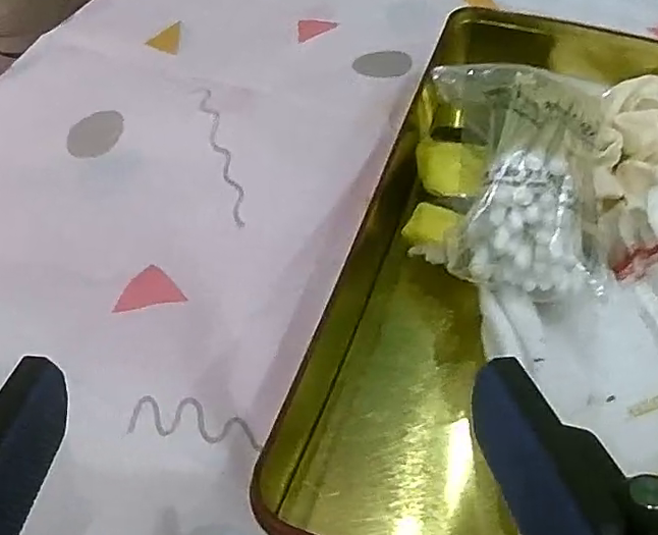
The distance from the camera to pixel 608,154 is 227 millimeters.
Looking through the camera, pixel 106,111 is about 309 millimeters away.
The direct distance between pixel 273,236 and pixel 106,111 works out to 130 millimeters.
Relative to the camera, pixel 15,195 sits at a depth of 275 millimeters.
The distance between the camera and pixel 502,224 comes out to 179 millimeters.
The camera sees pixel 603,422 at a depth of 172 millimeters.
The actual distance between pixel 502,224 and pixel 603,422 is close to 67 millimeters.
From where the picture was taken, pixel 5,261 is about 251 millimeters away.
